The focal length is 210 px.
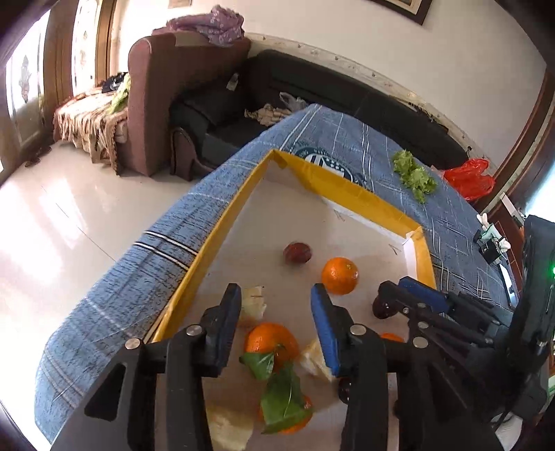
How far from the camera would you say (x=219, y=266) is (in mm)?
168

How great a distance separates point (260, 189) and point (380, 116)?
4.529 feet

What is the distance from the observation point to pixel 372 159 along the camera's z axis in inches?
16.38

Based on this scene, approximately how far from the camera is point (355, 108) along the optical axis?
46.32 inches

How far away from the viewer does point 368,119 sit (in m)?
1.184

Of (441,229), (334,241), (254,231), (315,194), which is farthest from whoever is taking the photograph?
(441,229)

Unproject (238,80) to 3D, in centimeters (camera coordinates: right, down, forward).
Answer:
(-26.9, -109.9, 122.8)

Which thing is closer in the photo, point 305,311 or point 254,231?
point 305,311

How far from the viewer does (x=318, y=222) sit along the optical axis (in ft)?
0.785

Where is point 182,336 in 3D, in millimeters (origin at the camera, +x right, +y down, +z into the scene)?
(-38, 42, 73)

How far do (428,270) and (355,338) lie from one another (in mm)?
202

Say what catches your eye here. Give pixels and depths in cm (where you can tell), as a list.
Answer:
- loose orange (339, 276): 17.6 cm
- tray (347, 189): 24.9 cm
- blue checked cloth (139, 278): 14.1 cm
- wrinkled red date (297, 252): 18.9 cm
- red bag (468, 179)

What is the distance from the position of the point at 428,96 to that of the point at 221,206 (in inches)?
70.25

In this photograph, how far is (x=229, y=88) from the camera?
116.2cm

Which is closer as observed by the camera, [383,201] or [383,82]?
[383,201]

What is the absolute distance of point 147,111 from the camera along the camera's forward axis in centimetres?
83.4

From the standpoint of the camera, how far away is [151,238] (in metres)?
0.169

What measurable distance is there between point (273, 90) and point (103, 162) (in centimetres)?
136.8
